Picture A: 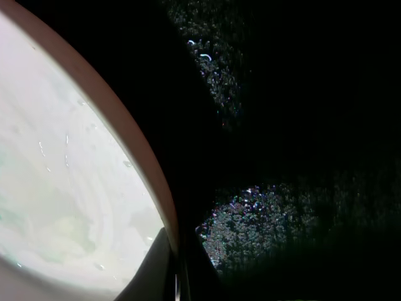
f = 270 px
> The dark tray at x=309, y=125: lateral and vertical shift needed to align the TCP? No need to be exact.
4cm right, 5cm up
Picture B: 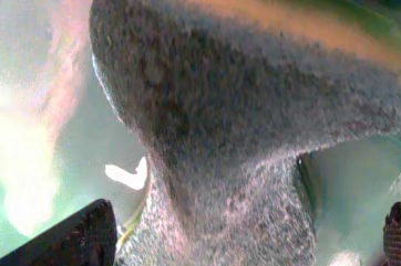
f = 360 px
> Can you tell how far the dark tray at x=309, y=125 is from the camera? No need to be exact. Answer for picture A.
~7cm
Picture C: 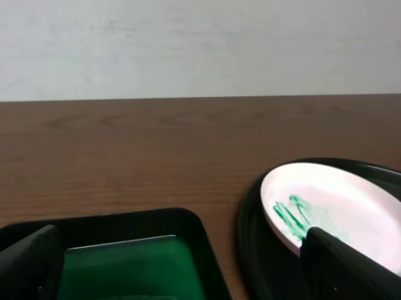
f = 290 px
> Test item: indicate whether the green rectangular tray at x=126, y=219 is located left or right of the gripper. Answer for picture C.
Left
